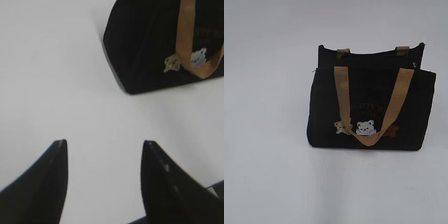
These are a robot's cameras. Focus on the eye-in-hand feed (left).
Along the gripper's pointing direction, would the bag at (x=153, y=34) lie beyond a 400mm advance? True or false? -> False
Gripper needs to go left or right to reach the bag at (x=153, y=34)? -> My answer: right.
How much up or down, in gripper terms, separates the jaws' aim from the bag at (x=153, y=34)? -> 30mm up relative to the gripper axis.
